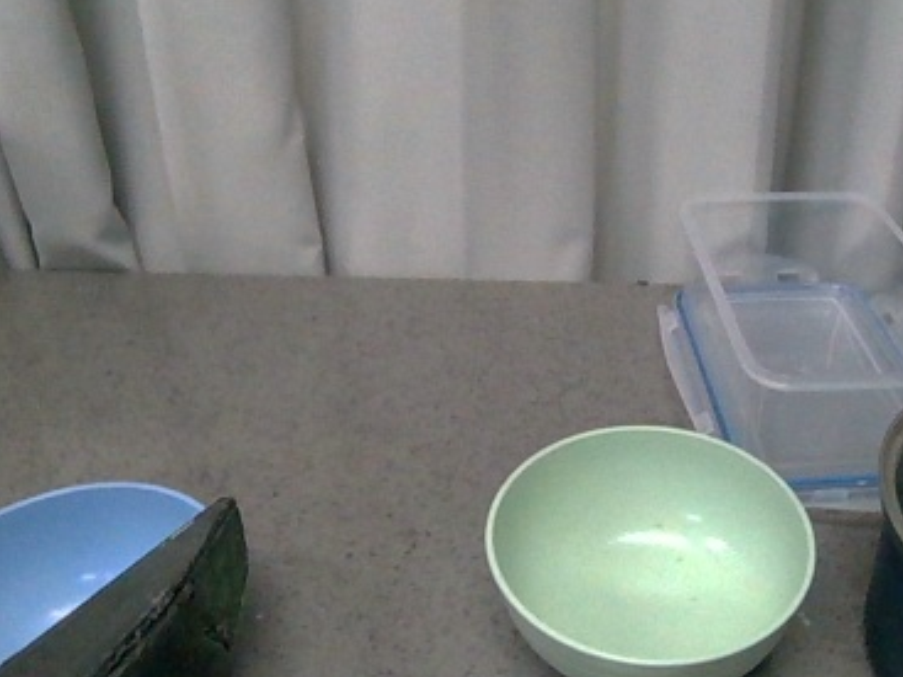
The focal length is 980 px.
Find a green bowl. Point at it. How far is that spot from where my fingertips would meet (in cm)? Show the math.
Where the fingertips would meet: pixel (627, 523), depth ≈ 10.0 cm
Green bowl: pixel (650, 547), depth ≈ 45.6 cm
Forward = object depth - fingertip depth = 45.6 - 10.0 = 35.6 cm
Right of the fingertips ≈ 3.9 cm
Down from the fingertips ≈ 9.1 cm
Distance = √(forward² + right² + down²) = √(35.6² + 3.9² + 9.1²) = 37.0 cm
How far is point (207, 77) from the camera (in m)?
0.613
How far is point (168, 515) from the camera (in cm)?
42.3
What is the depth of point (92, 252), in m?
0.701
